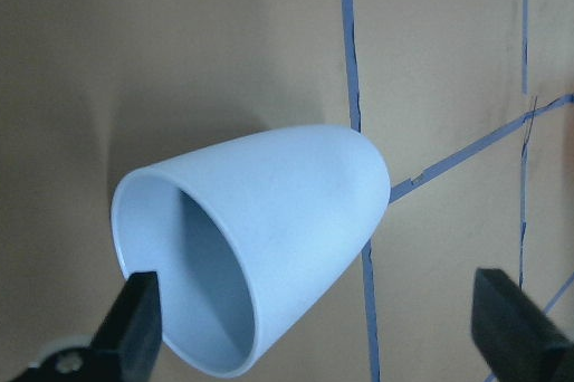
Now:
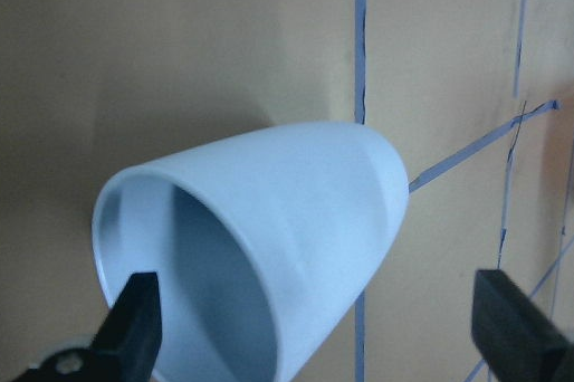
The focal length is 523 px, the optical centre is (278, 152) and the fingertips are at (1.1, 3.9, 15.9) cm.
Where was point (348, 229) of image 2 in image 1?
[323, 227]
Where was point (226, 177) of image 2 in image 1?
[218, 178]
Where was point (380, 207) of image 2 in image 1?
[353, 207]
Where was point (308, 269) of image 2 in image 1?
[286, 260]
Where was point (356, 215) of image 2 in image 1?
[330, 214]
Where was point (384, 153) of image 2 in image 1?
[364, 152]
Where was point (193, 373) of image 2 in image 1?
[198, 340]
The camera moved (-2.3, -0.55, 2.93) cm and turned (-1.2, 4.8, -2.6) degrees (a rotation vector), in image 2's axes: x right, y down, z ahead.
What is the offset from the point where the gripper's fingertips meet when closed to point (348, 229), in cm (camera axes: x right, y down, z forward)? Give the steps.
Match in image 1: (323, 227)
Lens distortion: small
With the camera's turn undone = (323, 227) rotated by (1.2, -4.8, 2.6) degrees = (276, 217)
Shift in x = 276 - 348 = -72 px
Pixels from centre = 276 - 278 = -2 px
Depth = (focal length * move right - pixels from centre * move ahead) / shift = (523 * (-2.3) - (-2) * 2.93) / (-72) = (-1202.9 - (-5.86)) / (-72) = -1197.04 / (-72) = 16.6 cm
Right of the camera = (x - centre x) * depth / focal length = (348 - 278) * 16.6 / 523 = 2.2 cm
Down from the camera = (y - centre y) * depth / focal length = (229 - 152) * 16.6 / 523 = 2.4 cm
From the fingertips = (right, down, depth) - fingertips = (2.2, 2.4, 16.6) - (1.1, 3.9, 15.9) = (1.1, -1.5, 0.7) cm
Would the fingertips close on that exact spot? maybe
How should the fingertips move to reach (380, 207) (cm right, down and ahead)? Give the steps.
Match in image 1: (353, 207)
Lens distortion: small
With the camera's turn undone = (353, 207) rotated by (1.2, -4.8, 2.6) degrees = (306, 198)
Shift in x = 306 - 380 = -74 px
Pixels from centre = 306 - 278 = 28 px
Depth = (focal length * move right - pixels from centre * move ahead) / shift = (523 * (-2.3) - 28 * 2.93) / (-74) = (-1202.9 - 82.04) / (-74) = -1284.94 / (-74) = 17.4 cm
Right of the camera = (x - centre x) * depth / focal length = (380 - 278) * 17.4 / 523 = 3.4 cm
Down from the camera = (y - centre y) * depth / focal length = (207 - 152) * 17.4 / 523 = 1.8 cm
From the fingertips = (right, down, depth) - fingertips = (3.4, 1.8, 17.4) - (1.1, 3.9, 15.9) = (2.3, -2.1, 1.5) cm
Would the fingertips close on that exact spot? no
